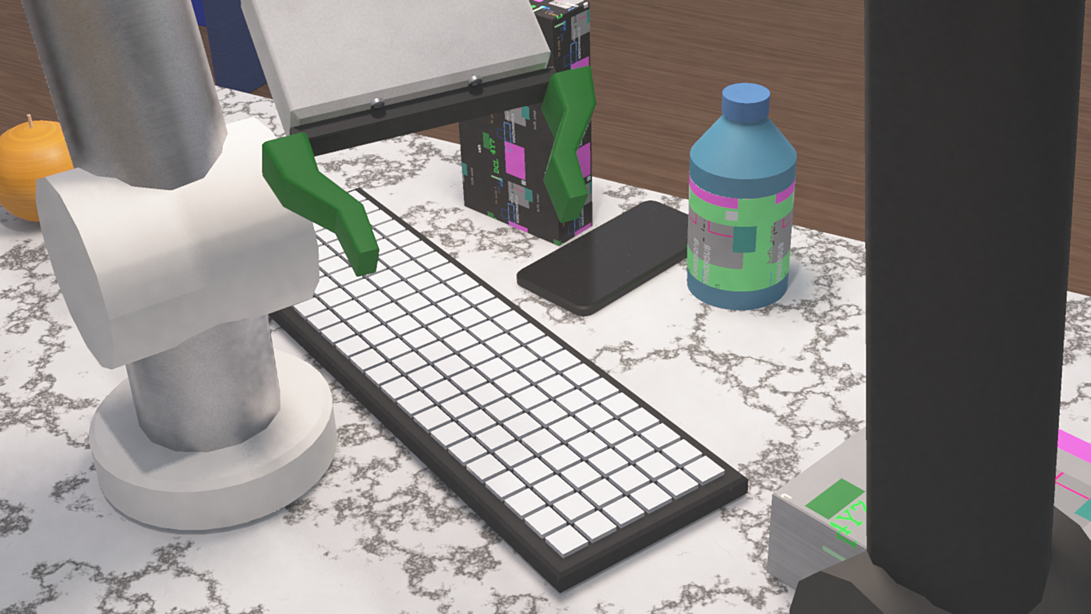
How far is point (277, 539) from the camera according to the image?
802 millimetres

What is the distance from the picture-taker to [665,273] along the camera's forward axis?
1020 millimetres

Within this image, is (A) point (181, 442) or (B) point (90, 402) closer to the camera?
(A) point (181, 442)

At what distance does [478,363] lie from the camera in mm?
908

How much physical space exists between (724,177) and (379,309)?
24.0 cm

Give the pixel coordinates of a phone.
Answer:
(610, 259)

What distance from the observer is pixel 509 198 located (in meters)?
1.068

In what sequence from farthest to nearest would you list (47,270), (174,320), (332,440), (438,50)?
(47,270)
(332,440)
(174,320)
(438,50)

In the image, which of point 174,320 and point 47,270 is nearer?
point 174,320

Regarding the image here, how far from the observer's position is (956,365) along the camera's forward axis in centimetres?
46.8

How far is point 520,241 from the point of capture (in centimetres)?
106.2

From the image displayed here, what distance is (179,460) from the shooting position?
0.806 meters

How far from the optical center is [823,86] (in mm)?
3009

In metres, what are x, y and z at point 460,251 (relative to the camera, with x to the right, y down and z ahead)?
(-0.061, -0.040, 1.054)

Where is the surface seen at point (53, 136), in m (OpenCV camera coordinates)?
(-0.361, -0.125, 1.075)

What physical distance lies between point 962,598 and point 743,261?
47.0cm

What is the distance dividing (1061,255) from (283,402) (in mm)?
504

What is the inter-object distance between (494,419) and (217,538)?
17.2cm
